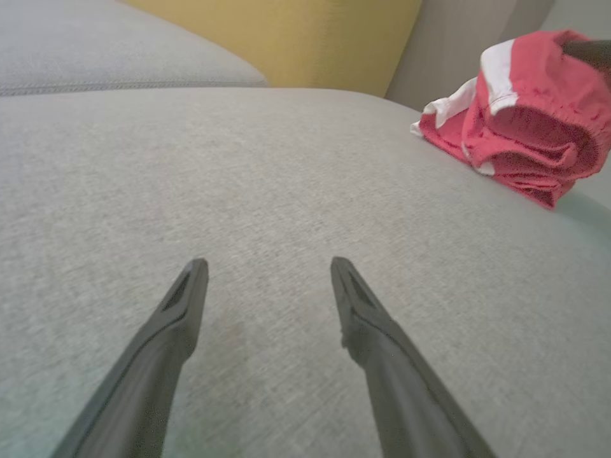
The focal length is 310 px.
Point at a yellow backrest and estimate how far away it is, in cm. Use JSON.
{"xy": [319, 43], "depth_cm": 60.3}
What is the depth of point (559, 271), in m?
0.20
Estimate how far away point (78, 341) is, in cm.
9.6
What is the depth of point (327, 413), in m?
0.10
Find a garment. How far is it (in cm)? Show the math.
Position in the image: (531, 123)
Edge pixels: (480, 65), (585, 176)
Apparent span = √((585 - 480)² + (176 - 65)²) = 153 px
True span ≈ 14.2 cm
Depth = focal length × true span / apparent span = 310 × 14.2 / 153 = 28.8 cm
